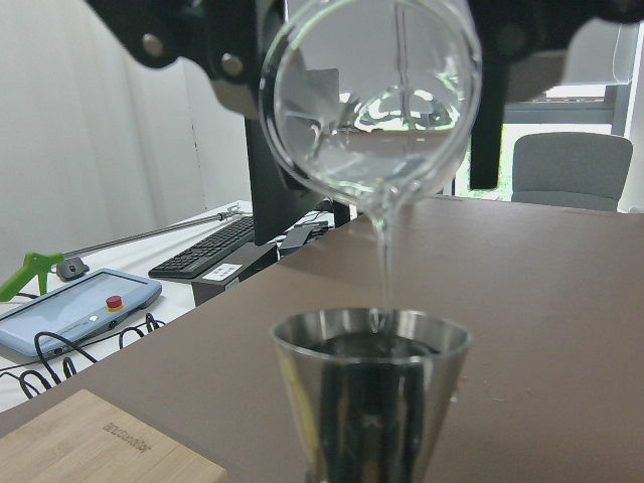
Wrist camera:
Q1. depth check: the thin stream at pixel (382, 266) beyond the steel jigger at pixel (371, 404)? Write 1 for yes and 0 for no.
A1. 1

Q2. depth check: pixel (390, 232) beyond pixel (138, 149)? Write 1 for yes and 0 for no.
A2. 0

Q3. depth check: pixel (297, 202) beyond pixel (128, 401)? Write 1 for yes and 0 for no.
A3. 1

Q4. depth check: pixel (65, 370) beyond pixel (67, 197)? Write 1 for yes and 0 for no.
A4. 0

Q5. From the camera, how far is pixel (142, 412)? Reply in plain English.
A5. The z-distance from the camera to pixel (142, 412) is 53.8 cm.

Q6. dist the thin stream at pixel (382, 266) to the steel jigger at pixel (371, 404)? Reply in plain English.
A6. The segment joining the thin stream at pixel (382, 266) and the steel jigger at pixel (371, 404) has a length of 76.9 cm.

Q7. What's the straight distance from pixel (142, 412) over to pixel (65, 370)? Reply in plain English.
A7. The estimated distance from pixel (65, 370) to pixel (142, 412) is 23.7 cm.

